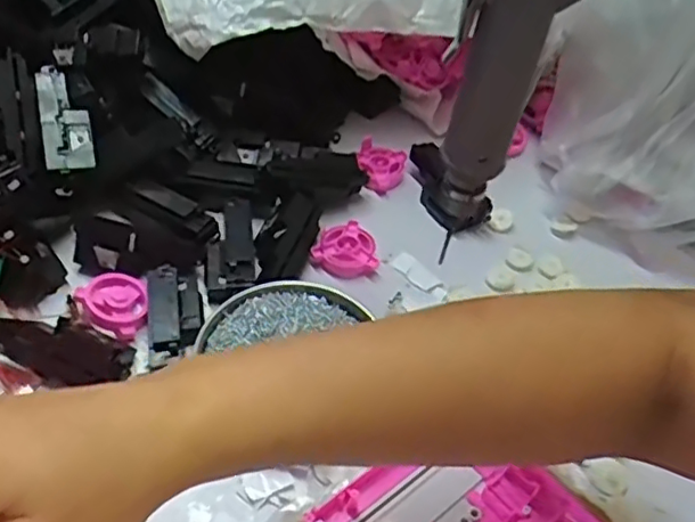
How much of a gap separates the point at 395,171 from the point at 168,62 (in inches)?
9.47

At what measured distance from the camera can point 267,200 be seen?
1.998ft

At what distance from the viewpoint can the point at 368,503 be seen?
0.399m

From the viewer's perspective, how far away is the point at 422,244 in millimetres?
604

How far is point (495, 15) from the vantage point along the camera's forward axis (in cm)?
30.6

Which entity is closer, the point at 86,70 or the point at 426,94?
the point at 86,70

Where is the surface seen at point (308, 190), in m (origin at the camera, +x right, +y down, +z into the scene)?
(-0.034, -0.061, 0.597)

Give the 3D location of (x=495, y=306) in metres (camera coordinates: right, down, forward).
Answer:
(0.065, 0.020, 0.300)

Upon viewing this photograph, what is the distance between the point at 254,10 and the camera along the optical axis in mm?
550

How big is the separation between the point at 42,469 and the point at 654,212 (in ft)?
1.729

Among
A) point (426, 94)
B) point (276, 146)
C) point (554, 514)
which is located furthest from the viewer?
point (426, 94)

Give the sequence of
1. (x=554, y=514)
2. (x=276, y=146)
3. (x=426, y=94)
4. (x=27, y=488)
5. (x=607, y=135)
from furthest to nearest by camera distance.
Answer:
(x=426, y=94) → (x=276, y=146) → (x=607, y=135) → (x=554, y=514) → (x=27, y=488)

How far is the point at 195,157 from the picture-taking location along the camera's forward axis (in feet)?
2.015

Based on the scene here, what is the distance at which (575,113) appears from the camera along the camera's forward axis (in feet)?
2.090

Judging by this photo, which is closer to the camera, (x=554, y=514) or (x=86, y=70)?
(x=554, y=514)

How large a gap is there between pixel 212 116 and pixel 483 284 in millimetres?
303

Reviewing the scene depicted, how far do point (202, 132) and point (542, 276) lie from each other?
1.059 feet

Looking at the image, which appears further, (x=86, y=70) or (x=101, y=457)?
(x=86, y=70)

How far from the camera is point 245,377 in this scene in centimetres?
25.5

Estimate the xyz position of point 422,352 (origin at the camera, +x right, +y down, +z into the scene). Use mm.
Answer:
(30, 37, 275)

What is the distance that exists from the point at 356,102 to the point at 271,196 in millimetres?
176

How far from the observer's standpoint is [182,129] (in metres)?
0.593

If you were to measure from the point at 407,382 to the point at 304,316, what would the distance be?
0.823ft
